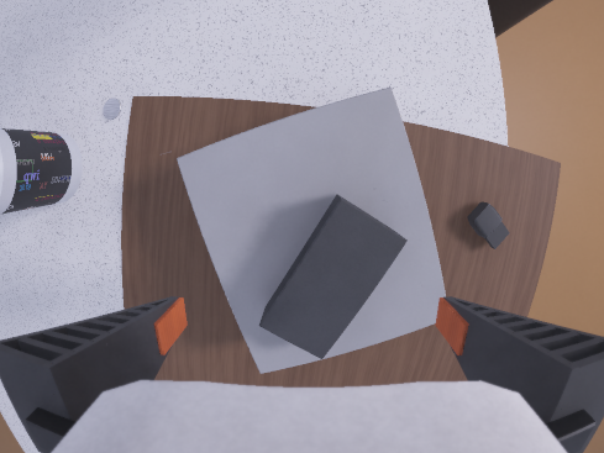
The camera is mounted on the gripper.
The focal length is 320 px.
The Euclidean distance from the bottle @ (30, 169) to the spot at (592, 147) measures 1591 millimetres.
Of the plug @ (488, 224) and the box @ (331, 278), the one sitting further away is the plug.
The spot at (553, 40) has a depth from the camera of 831 millimetres.
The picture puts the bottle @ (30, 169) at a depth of 170 millimetres.
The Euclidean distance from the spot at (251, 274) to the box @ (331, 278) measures 53 millimetres.
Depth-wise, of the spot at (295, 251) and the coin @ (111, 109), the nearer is the spot at (295, 251).
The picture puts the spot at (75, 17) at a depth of 208 millimetres.
